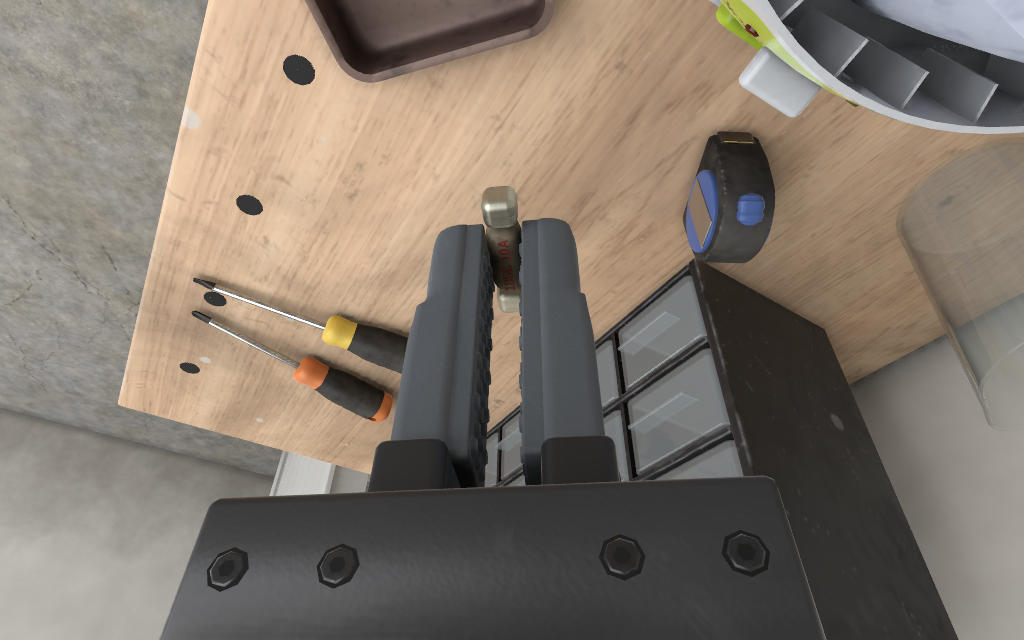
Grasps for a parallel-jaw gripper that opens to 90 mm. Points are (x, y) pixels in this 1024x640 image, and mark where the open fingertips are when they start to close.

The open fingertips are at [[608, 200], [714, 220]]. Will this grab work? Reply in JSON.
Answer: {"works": false, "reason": "finger_hits_object"}

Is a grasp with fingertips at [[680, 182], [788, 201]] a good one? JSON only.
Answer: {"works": true}

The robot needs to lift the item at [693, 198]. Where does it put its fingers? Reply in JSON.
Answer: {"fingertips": [[671, 204], [780, 213]]}

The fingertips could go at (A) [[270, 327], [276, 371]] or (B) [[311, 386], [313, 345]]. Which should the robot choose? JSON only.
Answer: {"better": "B", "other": "slips"}

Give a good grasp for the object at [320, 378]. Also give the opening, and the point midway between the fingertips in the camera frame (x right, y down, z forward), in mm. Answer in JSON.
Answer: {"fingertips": [[287, 374], [317, 343]], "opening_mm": 65, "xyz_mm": [-200, 38, 562]}

